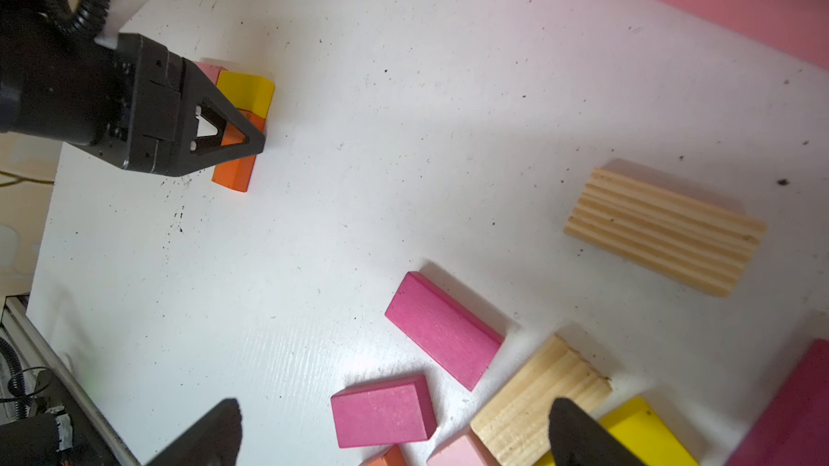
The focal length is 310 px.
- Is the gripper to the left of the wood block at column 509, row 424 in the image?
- yes
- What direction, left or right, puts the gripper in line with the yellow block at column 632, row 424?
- To center on the yellow block at column 632, row 424, the arm must translate right.
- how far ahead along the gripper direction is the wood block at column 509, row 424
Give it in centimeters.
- Only counting the approach direction, the wood block at column 509, row 424 is forward of the fingertip plane by 3.4 cm.
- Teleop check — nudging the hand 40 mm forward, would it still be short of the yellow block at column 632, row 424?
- no
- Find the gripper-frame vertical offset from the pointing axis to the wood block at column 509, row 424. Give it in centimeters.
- The up/down move of the end effector in its own frame that lines it up with the wood block at column 509, row 424 is 5.0 cm down.
